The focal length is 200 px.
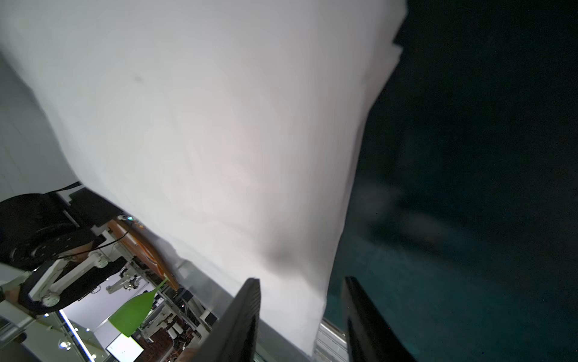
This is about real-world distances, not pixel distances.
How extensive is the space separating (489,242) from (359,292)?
50 mm

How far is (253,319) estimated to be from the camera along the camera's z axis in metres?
0.094

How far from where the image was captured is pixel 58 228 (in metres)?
0.269

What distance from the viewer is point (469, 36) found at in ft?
0.173

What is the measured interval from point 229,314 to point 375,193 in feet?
0.241

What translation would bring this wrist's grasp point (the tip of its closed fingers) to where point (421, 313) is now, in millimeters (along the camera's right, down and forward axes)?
(70, 18, 16)

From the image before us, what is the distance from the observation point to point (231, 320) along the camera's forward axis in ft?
0.229

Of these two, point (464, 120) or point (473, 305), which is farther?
point (473, 305)

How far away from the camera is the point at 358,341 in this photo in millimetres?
72

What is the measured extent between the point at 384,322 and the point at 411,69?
0.246ft

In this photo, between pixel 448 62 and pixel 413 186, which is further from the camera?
pixel 413 186

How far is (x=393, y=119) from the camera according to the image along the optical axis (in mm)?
72

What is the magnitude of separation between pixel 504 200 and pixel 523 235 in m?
0.014

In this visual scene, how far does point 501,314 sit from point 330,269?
81 mm

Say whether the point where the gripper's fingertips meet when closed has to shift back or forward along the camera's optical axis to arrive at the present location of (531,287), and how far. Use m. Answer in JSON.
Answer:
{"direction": "back", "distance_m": 0.022}

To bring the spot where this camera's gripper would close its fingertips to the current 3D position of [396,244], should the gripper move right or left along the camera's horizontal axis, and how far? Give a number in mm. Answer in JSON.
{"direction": "right", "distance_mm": 50}

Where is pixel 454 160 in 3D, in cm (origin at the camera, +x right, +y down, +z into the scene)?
(5.4, -0.6, 6.8)

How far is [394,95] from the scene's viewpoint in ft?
0.223

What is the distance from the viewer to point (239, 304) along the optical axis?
77mm

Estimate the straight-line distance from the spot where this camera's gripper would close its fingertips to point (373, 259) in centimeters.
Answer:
4.7

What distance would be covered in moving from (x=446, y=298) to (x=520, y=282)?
3.0cm

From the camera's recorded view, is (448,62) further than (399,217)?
No

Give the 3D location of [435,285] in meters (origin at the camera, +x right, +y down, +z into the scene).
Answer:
(0.068, 0.048, 0.097)

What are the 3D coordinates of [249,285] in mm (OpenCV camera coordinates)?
(-19, 45, 91)

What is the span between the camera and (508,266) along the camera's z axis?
0.075 m
